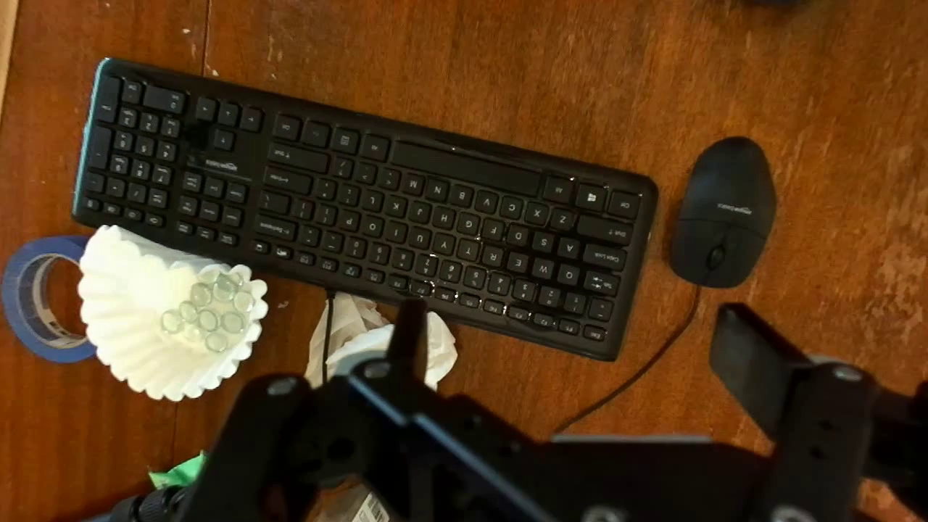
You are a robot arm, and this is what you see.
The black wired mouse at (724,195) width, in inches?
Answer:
approximately 2.4 in
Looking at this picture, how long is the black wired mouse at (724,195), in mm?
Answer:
approximately 106 mm
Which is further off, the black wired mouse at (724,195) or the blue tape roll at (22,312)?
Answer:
the blue tape roll
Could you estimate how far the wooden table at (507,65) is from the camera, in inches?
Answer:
approximately 15.5 in
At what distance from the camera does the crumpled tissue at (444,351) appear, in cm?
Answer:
approximately 41.5 cm
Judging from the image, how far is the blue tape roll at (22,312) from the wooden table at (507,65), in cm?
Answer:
approximately 45.6 cm
